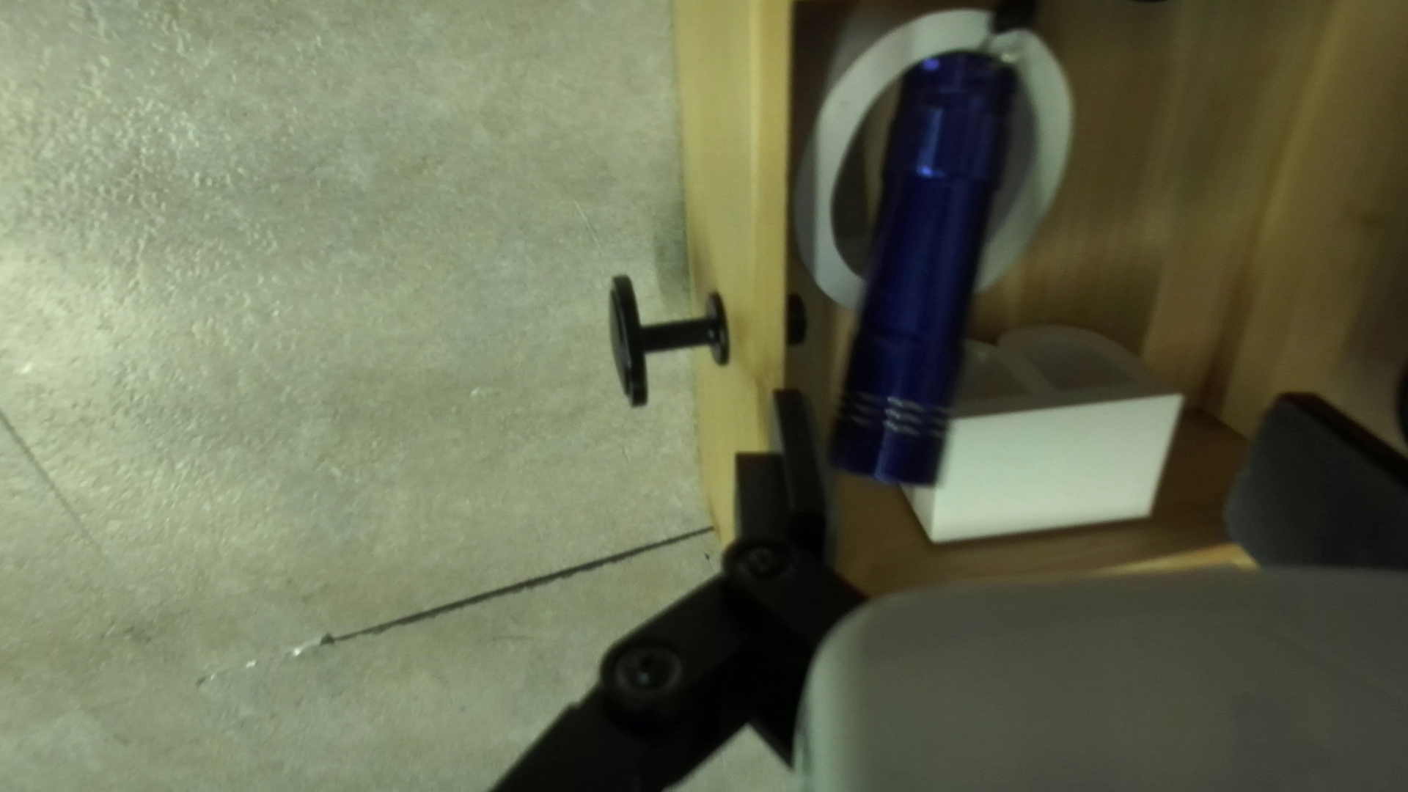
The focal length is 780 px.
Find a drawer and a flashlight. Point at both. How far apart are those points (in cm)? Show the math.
Drawer: pixel (738, 161), depth ~ 14.2 cm
Flashlight: pixel (931, 265), depth ~ 15.6 cm
Difference across the image ~ 4.3 cm
Depth difference = 15.6 - 14.2 = 1.4 cm
Total distance = sqrt(difference across the image**2 + depth difference**2) = sqrt(4.3**2 + 1.4**2) = 4.5 cm
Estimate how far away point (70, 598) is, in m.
0.216
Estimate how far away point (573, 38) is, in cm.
18.1
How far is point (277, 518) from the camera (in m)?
0.221
